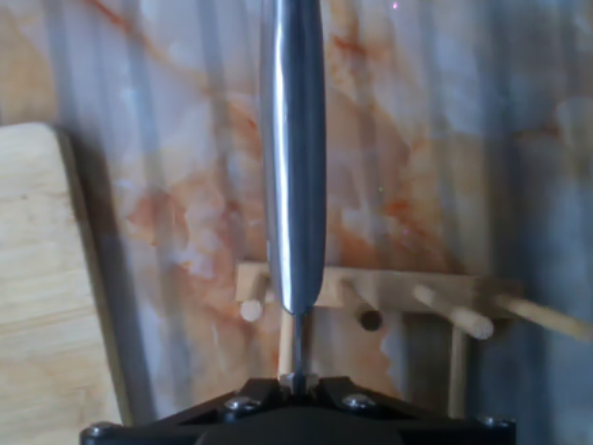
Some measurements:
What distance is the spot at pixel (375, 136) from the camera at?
340 mm
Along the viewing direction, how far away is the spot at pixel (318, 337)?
343 mm
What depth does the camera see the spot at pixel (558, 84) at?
343 mm
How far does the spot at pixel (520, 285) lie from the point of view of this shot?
347 mm
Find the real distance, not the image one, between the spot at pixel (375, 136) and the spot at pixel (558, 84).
108 mm
